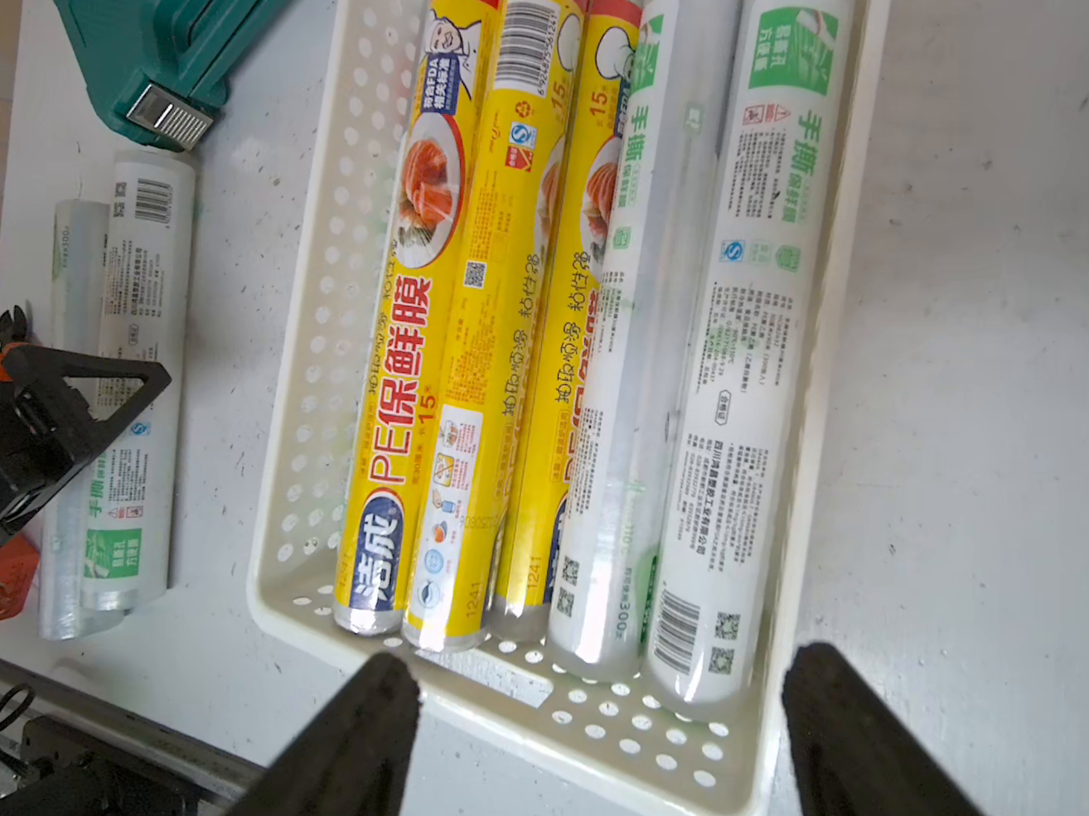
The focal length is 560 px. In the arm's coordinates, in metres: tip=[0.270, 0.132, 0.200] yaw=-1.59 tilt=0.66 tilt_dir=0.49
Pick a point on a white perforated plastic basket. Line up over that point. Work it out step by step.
White perforated plastic basket: pixel (689, 774)
Going straight down, the gripper lands at: (711, 537)
Error right in the picture ≈ -0.007 m
Error up in the picture ≈ -0.080 m
Picture right, in the arm's axes = (cos(yaw), sin(yaw)) = (cos(-1.59), sin(-1.59)) = (-0.019, -1.000)
Picture up, in the arm's axes = (-sin(yaw), cos(yaw)) = (1.000, -0.019)
Move = error right · picture right + error up · picture up = -0.007 · (-0.019, -1.000) + (-0.080) · (1.000, -0.019) = (-0.080, 0.009) m
Goal = tip + move = (0.270, 0.132) + (-0.080, 0.009) = (0.190, 0.141) m
Distance to move = √((-0.080)² + 0.009²) = 0.081 m
Lined up already (within 0.02 m)? 0.081 ≥ 0.02, so no
